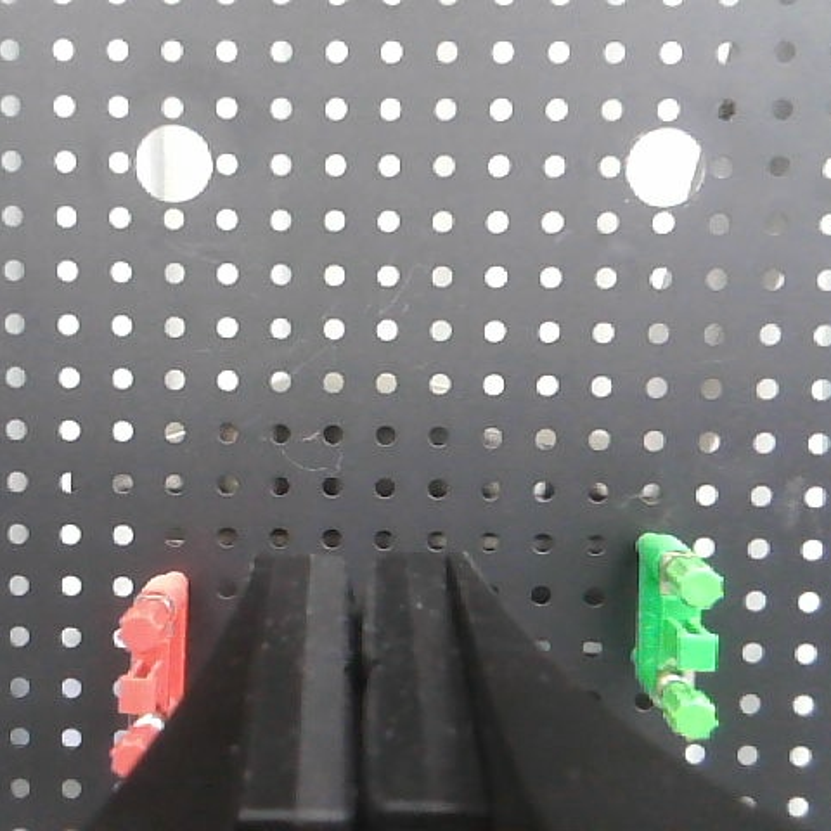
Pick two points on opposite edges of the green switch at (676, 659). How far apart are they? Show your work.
True span ≈ 5.2 cm
Opposite edges: (674, 731), (680, 542)
Span in the image = √((680 − 674)² + (731 − 542)²) = 189 px
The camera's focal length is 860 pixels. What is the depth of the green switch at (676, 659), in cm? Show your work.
Distance = focal length × true span / span in the image = 860 × 5.2 / 189 = 23.7 cm
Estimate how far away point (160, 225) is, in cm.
26.0
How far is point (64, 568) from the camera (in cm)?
26.7
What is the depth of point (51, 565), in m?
0.267
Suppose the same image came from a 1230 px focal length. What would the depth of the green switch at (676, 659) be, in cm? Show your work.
Distance = focal length × true span / span in the image = 1230 × 5.2 / 189 = 33.8 cm
